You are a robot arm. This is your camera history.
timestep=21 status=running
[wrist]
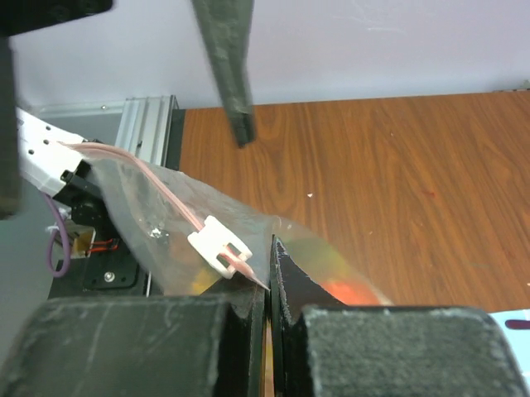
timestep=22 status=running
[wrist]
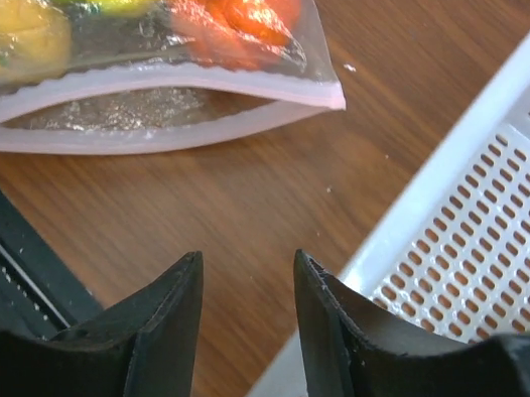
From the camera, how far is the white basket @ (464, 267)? 262 millimeters.
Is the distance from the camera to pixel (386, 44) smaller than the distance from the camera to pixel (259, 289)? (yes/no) No.
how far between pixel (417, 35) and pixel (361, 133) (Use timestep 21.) 204 millimeters.
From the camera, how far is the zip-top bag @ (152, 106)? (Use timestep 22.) 243 millimeters.
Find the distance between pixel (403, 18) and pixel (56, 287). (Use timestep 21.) 687 millimeters.
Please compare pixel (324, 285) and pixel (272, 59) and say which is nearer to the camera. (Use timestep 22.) Pixel (324, 285).
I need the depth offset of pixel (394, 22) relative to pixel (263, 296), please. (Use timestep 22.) 44 millimeters.
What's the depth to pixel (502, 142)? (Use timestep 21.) 569 millimeters.
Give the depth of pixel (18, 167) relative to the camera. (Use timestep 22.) 242 millimeters.
